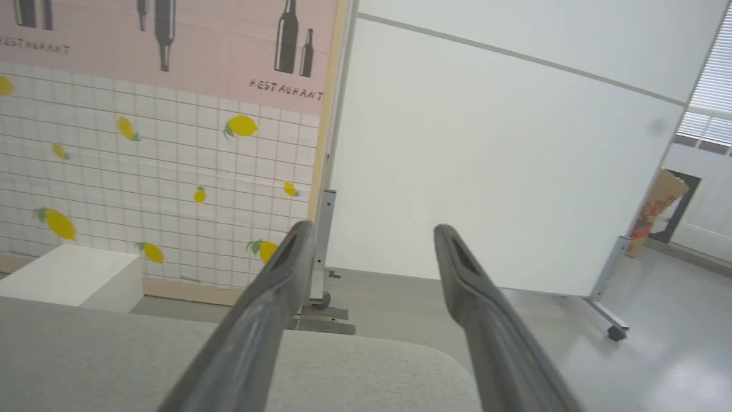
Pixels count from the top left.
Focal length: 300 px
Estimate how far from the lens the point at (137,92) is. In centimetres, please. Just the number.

69.7

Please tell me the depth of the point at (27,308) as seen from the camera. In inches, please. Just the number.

14.2

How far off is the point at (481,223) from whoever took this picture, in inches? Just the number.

42.3

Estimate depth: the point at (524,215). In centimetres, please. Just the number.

107.5

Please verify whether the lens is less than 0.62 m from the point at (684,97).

No.

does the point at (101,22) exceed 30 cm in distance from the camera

Yes.

